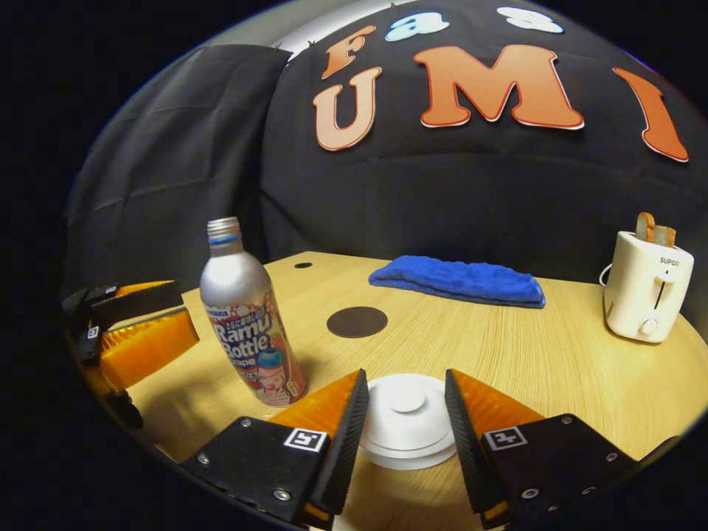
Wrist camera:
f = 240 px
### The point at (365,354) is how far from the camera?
265 mm.

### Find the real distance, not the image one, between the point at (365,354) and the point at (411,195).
409 mm.

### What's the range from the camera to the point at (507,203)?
370 mm.

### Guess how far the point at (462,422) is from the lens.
71 mm.

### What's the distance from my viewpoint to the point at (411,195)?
510 mm.

